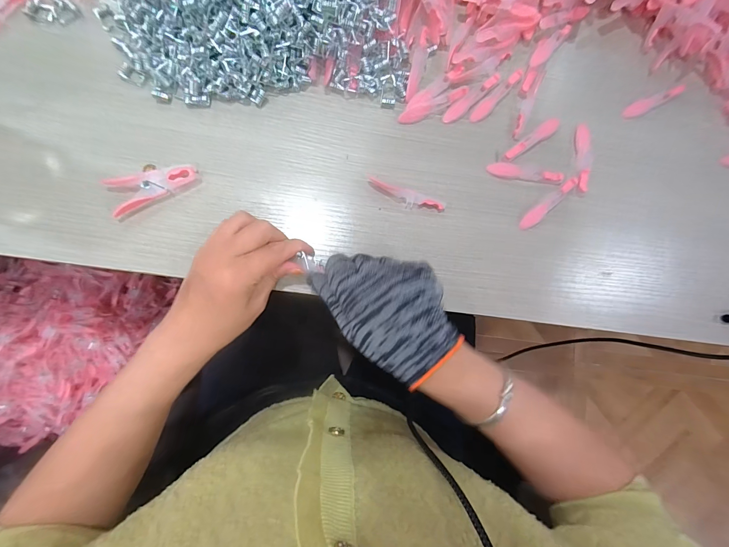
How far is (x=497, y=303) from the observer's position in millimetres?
320

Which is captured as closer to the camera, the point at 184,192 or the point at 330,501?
the point at 330,501

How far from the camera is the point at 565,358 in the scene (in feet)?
3.646

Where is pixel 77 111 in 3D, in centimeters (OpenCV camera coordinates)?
(-26.9, -15.1, 30.5)

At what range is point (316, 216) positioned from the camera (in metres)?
0.316

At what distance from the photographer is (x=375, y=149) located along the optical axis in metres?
0.327

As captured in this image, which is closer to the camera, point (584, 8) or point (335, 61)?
point (335, 61)

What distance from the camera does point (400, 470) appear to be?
0.791ft

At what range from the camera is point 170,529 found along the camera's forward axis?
196mm

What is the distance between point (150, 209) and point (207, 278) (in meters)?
0.112

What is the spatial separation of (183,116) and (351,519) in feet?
1.197

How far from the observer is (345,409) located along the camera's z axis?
1.145 ft

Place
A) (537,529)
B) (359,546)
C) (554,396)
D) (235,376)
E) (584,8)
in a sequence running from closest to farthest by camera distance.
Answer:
(359,546)
(537,529)
(584,8)
(235,376)
(554,396)

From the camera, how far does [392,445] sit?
0.272 m

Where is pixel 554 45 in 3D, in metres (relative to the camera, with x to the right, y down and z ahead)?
(0.200, -0.240, 0.342)

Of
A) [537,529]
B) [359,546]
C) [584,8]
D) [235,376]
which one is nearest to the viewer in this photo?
[359,546]

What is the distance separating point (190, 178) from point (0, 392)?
0.724 metres

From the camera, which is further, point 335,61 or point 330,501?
point 335,61

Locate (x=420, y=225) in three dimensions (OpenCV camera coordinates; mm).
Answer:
(56, -48, 324)

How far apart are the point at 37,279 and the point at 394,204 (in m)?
0.872

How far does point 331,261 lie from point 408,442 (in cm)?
16.9

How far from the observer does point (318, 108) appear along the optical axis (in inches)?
12.91

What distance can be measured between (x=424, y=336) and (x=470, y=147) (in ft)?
0.685
